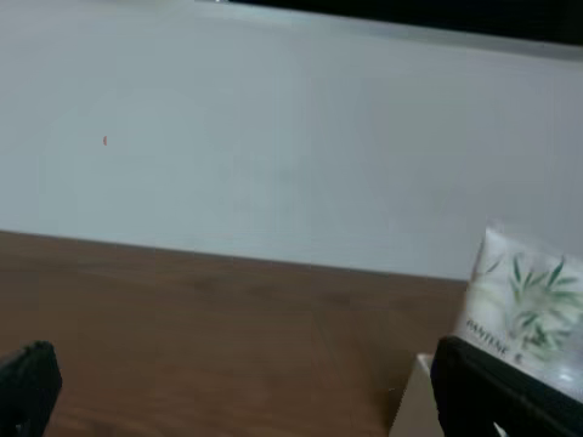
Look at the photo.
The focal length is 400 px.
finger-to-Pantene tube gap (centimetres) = 23.3
